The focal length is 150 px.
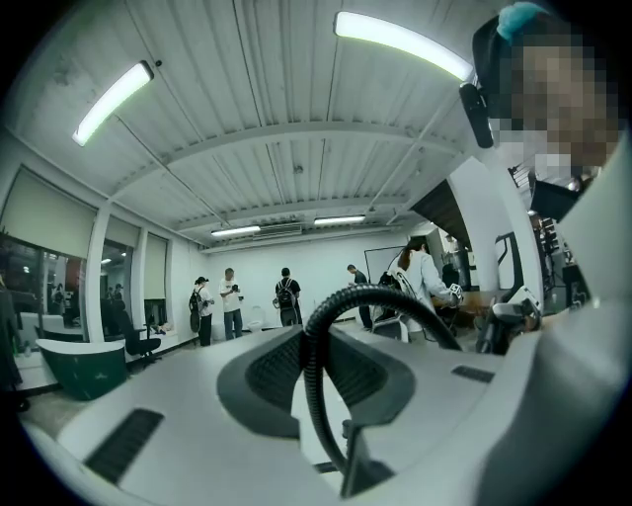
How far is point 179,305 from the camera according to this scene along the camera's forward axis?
263.9cm

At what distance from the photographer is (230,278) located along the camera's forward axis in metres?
2.93

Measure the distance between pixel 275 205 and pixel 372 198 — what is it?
2.02 m

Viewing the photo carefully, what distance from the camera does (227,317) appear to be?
8.929ft

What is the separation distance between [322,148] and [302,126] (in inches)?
18.69

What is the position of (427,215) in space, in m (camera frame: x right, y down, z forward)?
(2.856, -0.945, 3.153)

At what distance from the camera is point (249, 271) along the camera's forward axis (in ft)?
13.14

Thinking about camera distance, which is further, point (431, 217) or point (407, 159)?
point (431, 217)

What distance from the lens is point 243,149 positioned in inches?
57.59

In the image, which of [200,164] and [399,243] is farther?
[399,243]

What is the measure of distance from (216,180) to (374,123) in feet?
7.29

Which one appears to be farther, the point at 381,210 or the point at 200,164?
the point at 381,210

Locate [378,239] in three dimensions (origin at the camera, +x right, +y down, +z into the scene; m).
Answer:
(1.988, -0.422, 4.304)

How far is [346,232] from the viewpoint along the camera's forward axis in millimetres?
3992

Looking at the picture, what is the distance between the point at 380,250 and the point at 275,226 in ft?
7.81

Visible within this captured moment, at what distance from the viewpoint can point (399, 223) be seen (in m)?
3.98

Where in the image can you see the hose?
[319, 335]

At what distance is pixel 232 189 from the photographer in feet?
6.96
